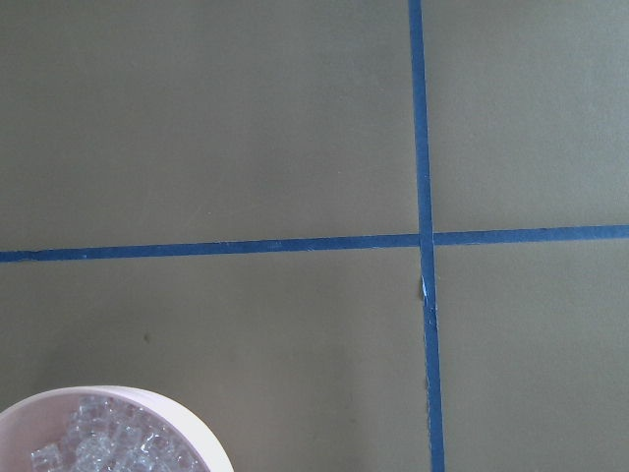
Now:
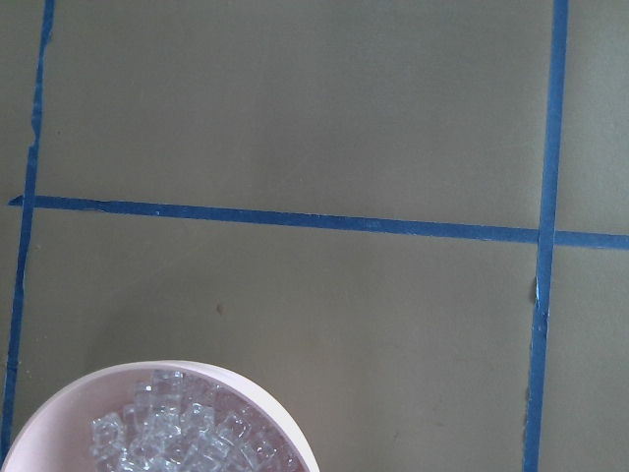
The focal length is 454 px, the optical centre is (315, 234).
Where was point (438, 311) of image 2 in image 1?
[340, 316]
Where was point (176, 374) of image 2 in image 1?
[104, 400]
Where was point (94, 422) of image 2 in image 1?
[33, 453]
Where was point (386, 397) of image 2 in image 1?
[303, 401]
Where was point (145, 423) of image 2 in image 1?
[79, 449]
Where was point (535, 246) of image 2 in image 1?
[417, 248]
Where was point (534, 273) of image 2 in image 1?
[419, 273]
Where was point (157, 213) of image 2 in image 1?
[85, 257]
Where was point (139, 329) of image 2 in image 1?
[75, 365]
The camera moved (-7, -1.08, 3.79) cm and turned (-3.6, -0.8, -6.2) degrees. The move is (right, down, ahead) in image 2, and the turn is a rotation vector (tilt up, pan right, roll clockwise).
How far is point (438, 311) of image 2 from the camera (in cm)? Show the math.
Match in image 1: (340, 316)
Lens distortion: small
Without the rotation = (340, 316) rotated by (3.6, 0.8, 6.2) degrees = (339, 289)
Parallax in x = 339 - 438 = -99 px
Pixels from centre = 339 - 315 = 24 px
Depth = (focal length * move right - pixels from centre * move ahead) / parallax = (454 * (-7) - 24 * 3.79) / (-99) = (-3178 - 90.96) / (-99) = -3268.96 / (-99) = 33.0 cm
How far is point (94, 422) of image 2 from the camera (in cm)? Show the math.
Match in image 1: (33, 453)
Lens distortion: small
Without the rotation = (33, 453) rotated by (3.6, 0.8, 6.2) degrees = (29, 387)
Parallax in x = 29 - 94 = -65 px
Pixels from centre = 29 - 315 = -286 px
Depth = (focal length * move right - pixels from centre * move ahead) / parallax = (454 * (-7) - (-286) * 3.79) / (-65) = (-3178 - (-1083.94)) / (-65) = -2094.06 / (-65) = 32.2 cm
